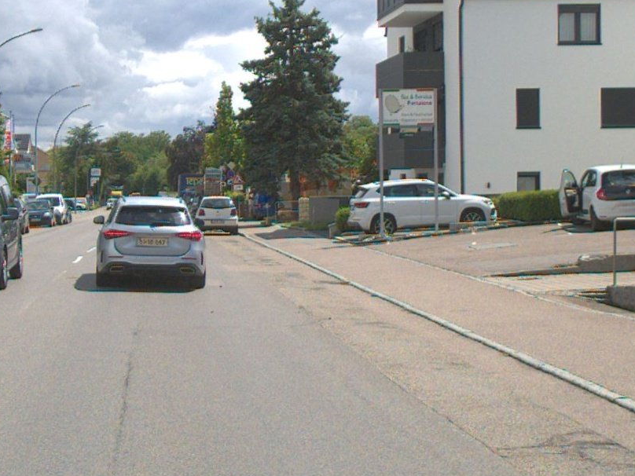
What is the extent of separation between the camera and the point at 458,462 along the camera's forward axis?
7.49 metres

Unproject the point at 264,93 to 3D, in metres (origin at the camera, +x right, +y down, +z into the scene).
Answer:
(-2.70, -7.06, 64.88)

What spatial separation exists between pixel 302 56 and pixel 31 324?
170 feet

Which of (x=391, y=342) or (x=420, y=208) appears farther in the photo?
(x=420, y=208)

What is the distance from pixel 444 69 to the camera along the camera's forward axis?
1870 inches

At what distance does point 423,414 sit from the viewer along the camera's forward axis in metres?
9.23

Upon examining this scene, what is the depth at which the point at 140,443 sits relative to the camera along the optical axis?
7.88 metres

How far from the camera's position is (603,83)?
45.8 meters

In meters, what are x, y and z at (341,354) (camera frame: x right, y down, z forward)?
(0.22, 1.07, 12.38)

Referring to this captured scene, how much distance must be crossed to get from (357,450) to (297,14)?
5864cm

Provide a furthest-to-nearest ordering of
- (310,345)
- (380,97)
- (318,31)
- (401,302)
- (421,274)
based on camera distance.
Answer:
(318,31) → (380,97) → (421,274) → (401,302) → (310,345)

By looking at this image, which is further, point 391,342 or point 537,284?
point 537,284

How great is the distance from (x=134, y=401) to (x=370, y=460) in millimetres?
2489

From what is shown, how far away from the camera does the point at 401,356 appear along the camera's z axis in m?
12.3

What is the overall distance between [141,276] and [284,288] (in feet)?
7.59

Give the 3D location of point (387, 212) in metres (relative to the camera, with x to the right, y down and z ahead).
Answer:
(2.03, -0.71, 37.82)

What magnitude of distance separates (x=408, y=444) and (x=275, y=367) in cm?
350

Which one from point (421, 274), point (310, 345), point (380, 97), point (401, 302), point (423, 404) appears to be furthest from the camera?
point (380, 97)

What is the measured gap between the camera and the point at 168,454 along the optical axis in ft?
24.7

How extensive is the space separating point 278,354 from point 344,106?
181ft

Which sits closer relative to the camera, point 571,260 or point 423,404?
point 423,404

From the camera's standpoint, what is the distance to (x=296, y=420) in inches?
350

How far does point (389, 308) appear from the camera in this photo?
17946mm
